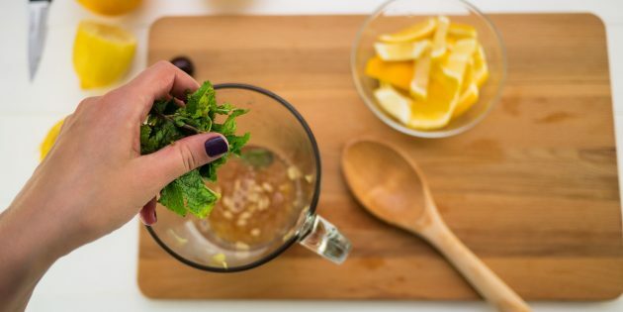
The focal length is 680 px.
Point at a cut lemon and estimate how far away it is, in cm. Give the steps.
Position in the image: (102, 53)
Edge pixels: (84, 88), (115, 27)
Span in the image = √((115 − 84)² + (88 − 27)²) = 68 px
True span ≈ 6.1 cm
Distance from the camera = focal length × true span / span in the image = 680 × 6.1 / 68 = 61.0 cm
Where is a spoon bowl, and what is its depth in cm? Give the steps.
Position in the image: (386, 184)
Edge pixels: (349, 145), (419, 218)
Span in the image = √((419 − 349)² + (218 − 145)²) = 101 px
True span ≈ 8.7 cm
Distance from the camera = focal length × true span / span in the image = 680 × 8.7 / 101 = 58.6 cm
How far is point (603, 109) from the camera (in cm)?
59.5
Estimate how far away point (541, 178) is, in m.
0.586
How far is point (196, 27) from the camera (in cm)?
61.1
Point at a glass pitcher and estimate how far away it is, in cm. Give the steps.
Position in the image: (258, 194)
Edge pixels: (219, 271), (298, 113)
Span in the image = √((298 − 219)² + (271 − 113)²) = 177 px
True span ≈ 14.5 cm
Distance from the camera = focal length × true span / span in the image = 680 × 14.5 / 177 = 55.7 cm
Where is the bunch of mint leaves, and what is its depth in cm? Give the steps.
Position in the image: (187, 125)
Edge pixels: (185, 215), (205, 81)
Span in the image = √((205 − 185)² + (215 − 81)²) = 135 px
True span ≈ 8.8 cm
Distance from the camera = focal length × true span / span in the image = 680 × 8.8 / 135 = 44.3 cm
